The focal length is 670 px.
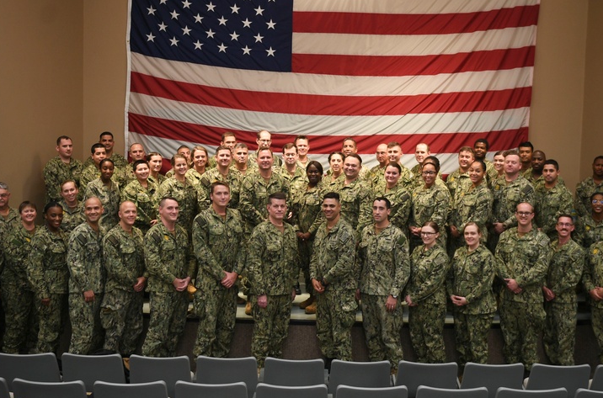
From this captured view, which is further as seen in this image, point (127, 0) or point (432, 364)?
point (127, 0)

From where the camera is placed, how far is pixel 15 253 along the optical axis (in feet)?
22.1

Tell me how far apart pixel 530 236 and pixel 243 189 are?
3.00 meters

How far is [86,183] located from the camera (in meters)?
8.30

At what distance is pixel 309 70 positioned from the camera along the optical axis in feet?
31.6

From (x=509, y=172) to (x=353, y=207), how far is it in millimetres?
1718

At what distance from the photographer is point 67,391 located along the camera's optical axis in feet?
13.5

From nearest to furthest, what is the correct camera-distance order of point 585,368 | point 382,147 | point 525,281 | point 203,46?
1. point 585,368
2. point 525,281
3. point 382,147
4. point 203,46

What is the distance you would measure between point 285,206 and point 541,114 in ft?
17.1

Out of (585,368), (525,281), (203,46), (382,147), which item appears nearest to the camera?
(585,368)

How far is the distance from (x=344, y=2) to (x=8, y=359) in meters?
6.64

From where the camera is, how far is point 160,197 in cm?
741

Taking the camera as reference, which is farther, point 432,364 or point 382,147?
point 382,147

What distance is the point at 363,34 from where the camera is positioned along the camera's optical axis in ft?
31.2

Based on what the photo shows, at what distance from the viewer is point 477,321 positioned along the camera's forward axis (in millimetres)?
6308

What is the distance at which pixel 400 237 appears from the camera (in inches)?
242

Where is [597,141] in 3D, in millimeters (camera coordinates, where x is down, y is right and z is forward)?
(-801, 4149, 9128)

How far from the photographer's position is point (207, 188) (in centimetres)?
746

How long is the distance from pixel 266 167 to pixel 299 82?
278 cm

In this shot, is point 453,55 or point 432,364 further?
point 453,55

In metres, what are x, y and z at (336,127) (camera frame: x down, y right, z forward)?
(-1.04, 0.51, 9.65)

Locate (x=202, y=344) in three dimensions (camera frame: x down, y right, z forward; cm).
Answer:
(138, -93, 643)

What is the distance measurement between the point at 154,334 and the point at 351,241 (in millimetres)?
2033
